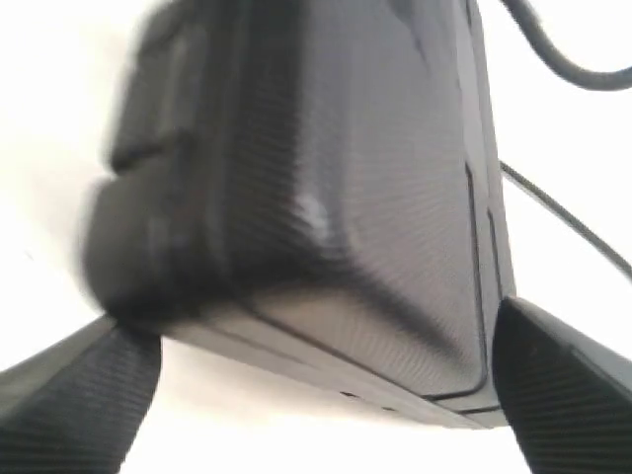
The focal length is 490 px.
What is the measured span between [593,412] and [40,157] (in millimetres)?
277

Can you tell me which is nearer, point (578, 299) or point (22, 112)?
point (22, 112)

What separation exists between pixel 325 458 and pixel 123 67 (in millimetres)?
253

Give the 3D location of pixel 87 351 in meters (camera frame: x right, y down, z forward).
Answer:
(-0.040, 0.023, 0.086)

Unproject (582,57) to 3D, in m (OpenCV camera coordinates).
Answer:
(0.246, -0.147, 0.453)

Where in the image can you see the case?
(326,197)

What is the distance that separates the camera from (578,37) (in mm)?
444

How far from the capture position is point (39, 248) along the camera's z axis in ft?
0.803

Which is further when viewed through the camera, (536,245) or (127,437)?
(536,245)

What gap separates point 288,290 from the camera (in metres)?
0.073

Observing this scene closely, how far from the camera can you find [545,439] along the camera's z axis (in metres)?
0.085

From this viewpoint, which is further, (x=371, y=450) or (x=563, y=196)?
(x=563, y=196)

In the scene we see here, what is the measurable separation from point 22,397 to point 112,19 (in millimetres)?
305

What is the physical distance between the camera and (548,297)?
0.322m

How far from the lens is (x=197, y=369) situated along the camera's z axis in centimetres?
24.2

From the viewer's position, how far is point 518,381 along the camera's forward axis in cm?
9.5

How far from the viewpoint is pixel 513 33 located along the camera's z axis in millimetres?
443

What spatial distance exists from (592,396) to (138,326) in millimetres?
79
